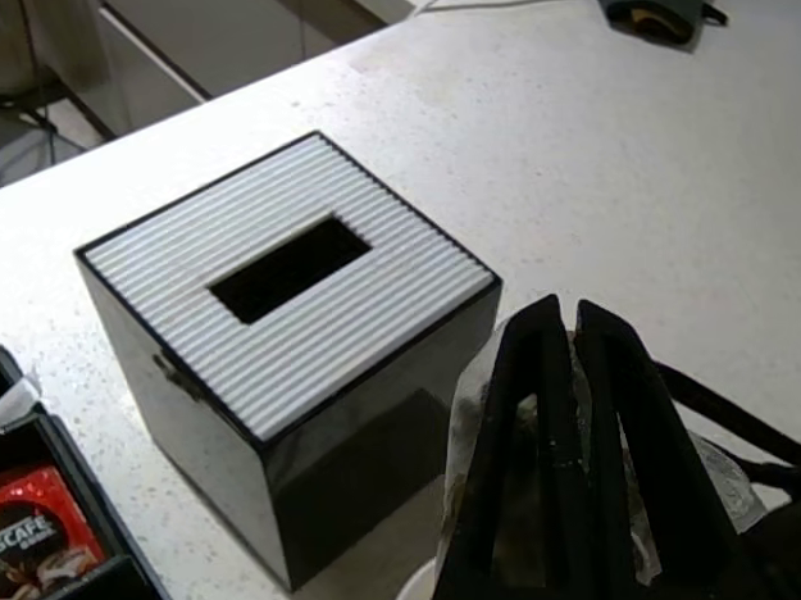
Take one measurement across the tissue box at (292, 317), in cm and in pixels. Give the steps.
Real size ≈ 19.1 cm
Opposite edges: (194, 194), (426, 483)
Apparent size = sqrt((426 - 194)^2 + (483 - 194)^2) = 371 px
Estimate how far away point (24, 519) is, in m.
0.384
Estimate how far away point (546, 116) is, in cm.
68.1
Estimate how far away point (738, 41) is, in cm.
78.0
